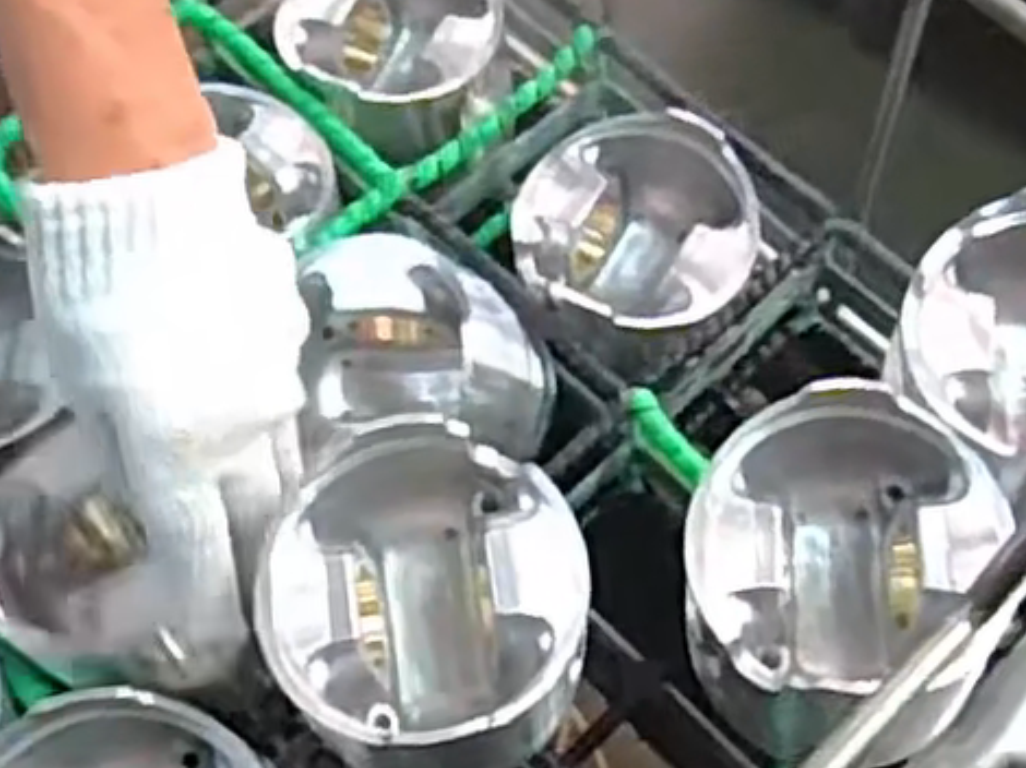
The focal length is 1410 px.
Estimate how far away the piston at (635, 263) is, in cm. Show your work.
Edges: (639, 111), (639, 382)
Real size ≈ 12.8 cm
Apparent size = 382 − 111 = 271 px
Distance = focal length × real size ÷ apparent size = 1410 × 12.8 ÷ 271 = 66.6 cm
